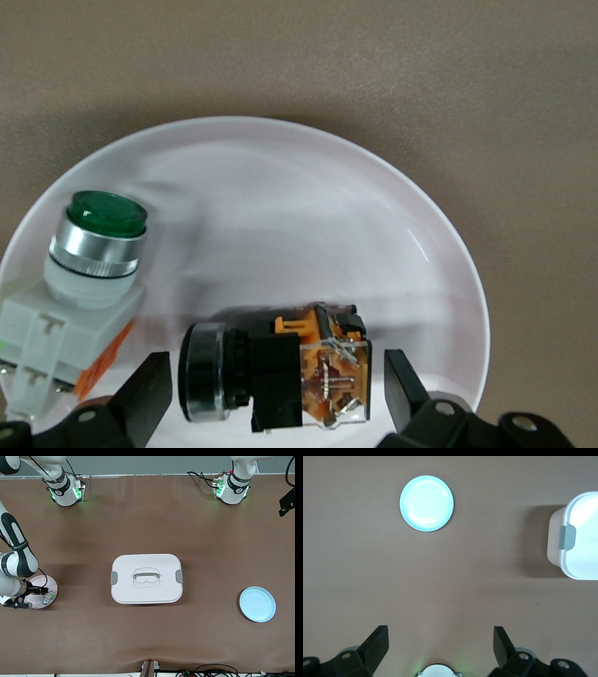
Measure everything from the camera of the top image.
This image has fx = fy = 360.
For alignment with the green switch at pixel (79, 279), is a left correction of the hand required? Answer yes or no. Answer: Yes
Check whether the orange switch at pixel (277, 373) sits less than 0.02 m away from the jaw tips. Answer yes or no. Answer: No
